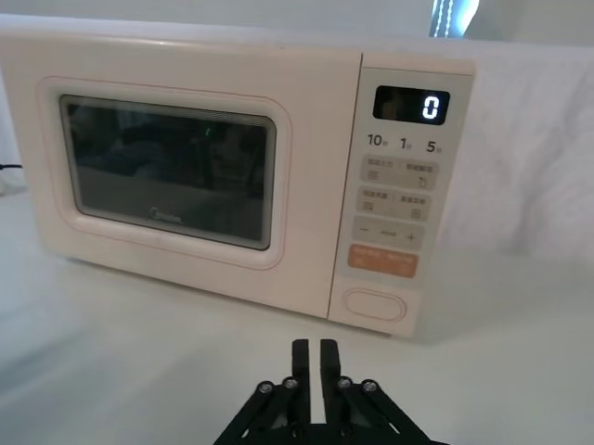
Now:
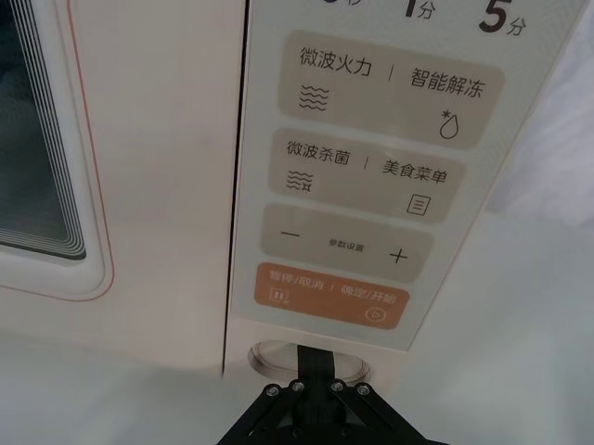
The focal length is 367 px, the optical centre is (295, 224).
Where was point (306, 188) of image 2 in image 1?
[370, 208]
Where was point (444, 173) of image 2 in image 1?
[424, 200]
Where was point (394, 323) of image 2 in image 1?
[413, 273]
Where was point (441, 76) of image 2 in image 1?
[417, 165]
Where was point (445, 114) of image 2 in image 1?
[420, 178]
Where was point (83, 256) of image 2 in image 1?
[268, 247]
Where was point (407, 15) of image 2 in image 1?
[402, 148]
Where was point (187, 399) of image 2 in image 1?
[307, 330]
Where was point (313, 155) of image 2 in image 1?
[373, 195]
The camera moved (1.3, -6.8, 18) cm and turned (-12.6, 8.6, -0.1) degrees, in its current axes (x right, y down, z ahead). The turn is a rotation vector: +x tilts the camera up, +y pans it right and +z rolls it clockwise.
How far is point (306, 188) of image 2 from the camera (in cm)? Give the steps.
Match in image 1: (370, 208)
Lens distortion: small
Without the rotation = (370, 208) rotated by (12.6, -8.6, 0.1) degrees = (315, 126)
Parallax in y = 126 - 188 = -62 px
Pixels from centre = 126 - 224 = -98 px
Depth = (focal length · move down - pixels from centre · move ahead) / parallax = (367 · (-6.8) - (-98) · 18) / (-62) = (-2495.6 - (-1764)) / (-62) = -731.6 / (-62) = 11.8 cm
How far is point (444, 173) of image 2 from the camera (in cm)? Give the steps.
Match in image 1: (424, 200)
Lens distortion: small
Without the rotation = (424, 200) rotated by (12.6, -8.6, 0.1) degrees = (368, 119)
Parallax in x = 368 - 444 = -76 px
Pixels from centre = 368 - 295 = 73 px
Depth = (focal length · move right - pixels from centre · move ahead) / parallax = (367 · 1.3 - 73 · 18) / (-76) = (477.1 - 1314) / (-76) = -836.9 / (-76) = 11.0 cm
